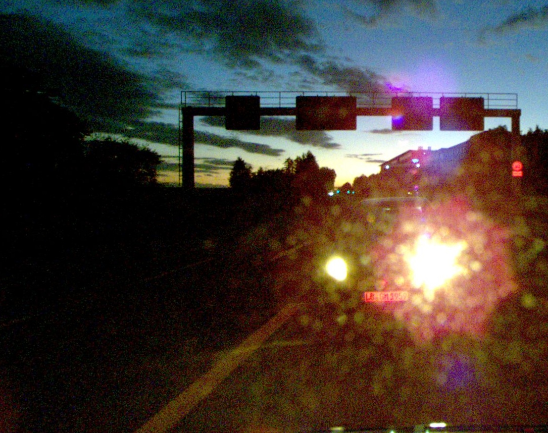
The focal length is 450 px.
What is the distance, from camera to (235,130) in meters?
32.0

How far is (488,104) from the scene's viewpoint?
86.8ft

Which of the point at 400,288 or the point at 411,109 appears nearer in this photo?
the point at 400,288

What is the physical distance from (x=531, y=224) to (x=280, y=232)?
38.5ft

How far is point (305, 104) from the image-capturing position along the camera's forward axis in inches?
1174

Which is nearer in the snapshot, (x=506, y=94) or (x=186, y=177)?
(x=506, y=94)

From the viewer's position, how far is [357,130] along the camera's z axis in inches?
1171

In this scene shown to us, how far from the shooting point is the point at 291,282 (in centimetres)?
926

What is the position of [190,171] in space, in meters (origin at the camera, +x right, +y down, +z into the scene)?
(-5.09, -2.90, 31.80)

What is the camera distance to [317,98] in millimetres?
29711

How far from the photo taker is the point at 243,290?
29.0 feet

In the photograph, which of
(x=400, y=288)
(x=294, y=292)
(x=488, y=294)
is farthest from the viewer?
(x=294, y=292)

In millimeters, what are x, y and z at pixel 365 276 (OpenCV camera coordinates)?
(983, 670, 5019)

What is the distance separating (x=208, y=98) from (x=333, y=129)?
8079mm

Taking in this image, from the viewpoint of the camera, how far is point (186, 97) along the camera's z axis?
3169 cm

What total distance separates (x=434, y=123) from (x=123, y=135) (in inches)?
732

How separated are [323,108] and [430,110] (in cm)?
699

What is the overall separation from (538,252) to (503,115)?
63.8 feet

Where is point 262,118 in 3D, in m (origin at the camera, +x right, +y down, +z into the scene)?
(-0.75, -6.47, 31.53)

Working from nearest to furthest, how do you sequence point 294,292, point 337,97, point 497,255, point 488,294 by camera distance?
point 488,294
point 294,292
point 497,255
point 337,97

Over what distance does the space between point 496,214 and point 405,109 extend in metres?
8.97

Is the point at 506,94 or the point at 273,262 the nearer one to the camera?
the point at 273,262

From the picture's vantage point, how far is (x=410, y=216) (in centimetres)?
621
